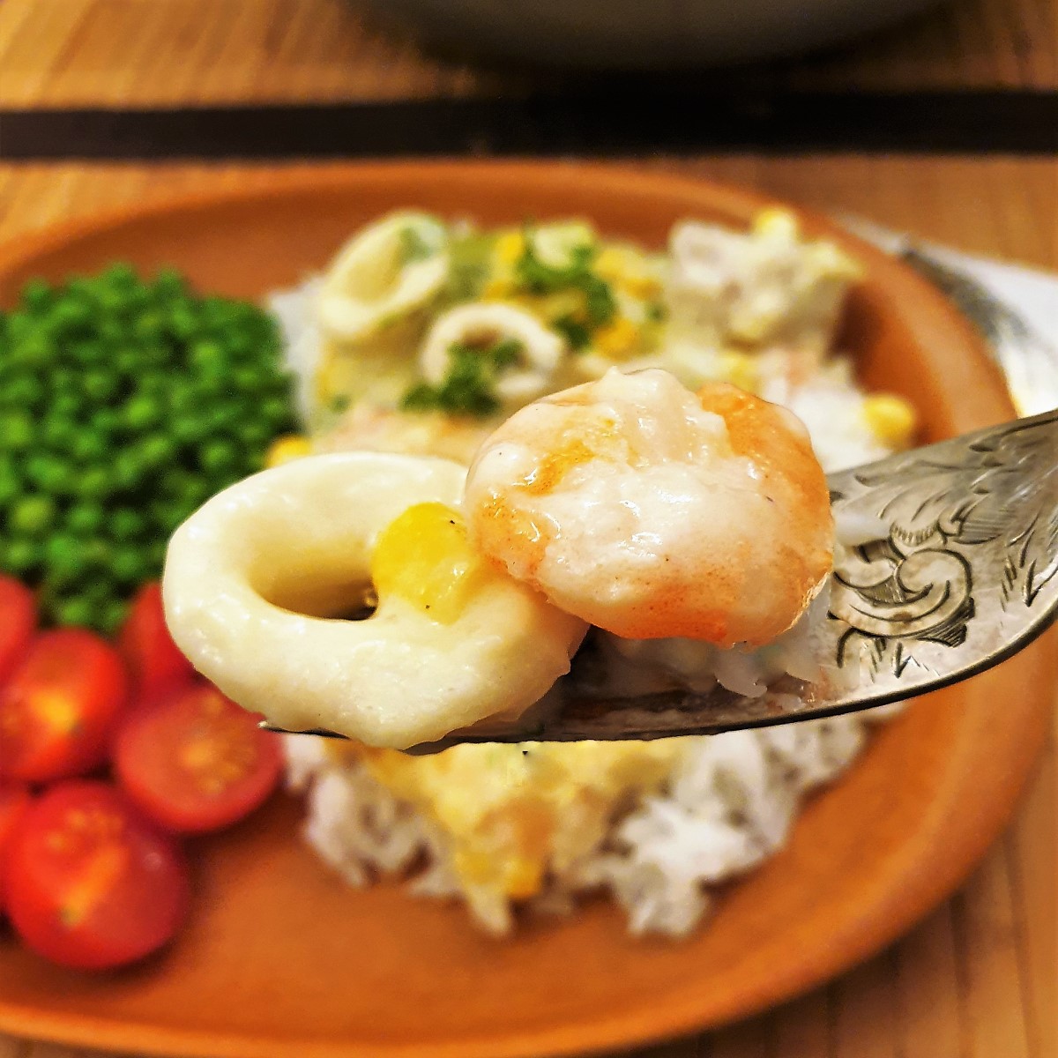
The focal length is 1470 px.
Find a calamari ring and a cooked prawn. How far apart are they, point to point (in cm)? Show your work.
Calamari ring: at (324, 569), depth ≈ 14.4 cm
Cooked prawn: at (657, 509), depth ≈ 13.1 cm
Gap in the image plane ≈ 3.2 cm
Depth gap = 14.4 − 13.1 = 1.3 cm
Total distance = √(gap in the image plane² + depth gap²) = √(3.2² + 1.3²) = 3.5 cm
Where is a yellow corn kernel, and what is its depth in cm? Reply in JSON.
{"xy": [428, 562], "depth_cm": 13.6}
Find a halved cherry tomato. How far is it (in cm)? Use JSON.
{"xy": [195, 760], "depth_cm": 21.5}
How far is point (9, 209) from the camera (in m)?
0.312
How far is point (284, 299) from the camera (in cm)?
28.7
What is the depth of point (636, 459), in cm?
13.4
